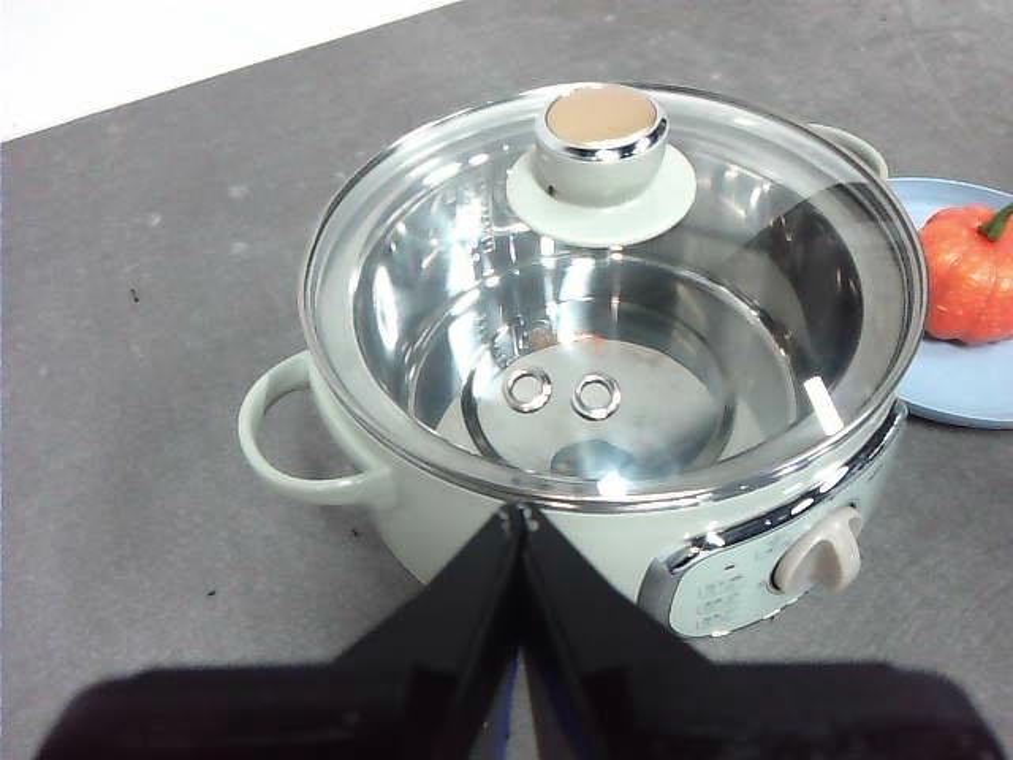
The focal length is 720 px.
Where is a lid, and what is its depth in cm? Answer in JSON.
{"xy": [603, 376], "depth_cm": 36.9}
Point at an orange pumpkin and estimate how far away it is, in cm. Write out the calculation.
Location: (969, 252)
Endpoints: (966, 206), (966, 342)
Size in pixels = 342 - 206 = 136 px
Physical size ≈ 7.8 cm
Distance from the camera = focal length × physical size / size in pixels = 720 × 7.8 / 136 = 41.3 cm
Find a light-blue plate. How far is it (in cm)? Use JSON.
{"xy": [958, 383], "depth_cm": 40.1}
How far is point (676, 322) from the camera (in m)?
0.36
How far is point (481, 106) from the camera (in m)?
0.36
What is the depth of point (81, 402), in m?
0.45
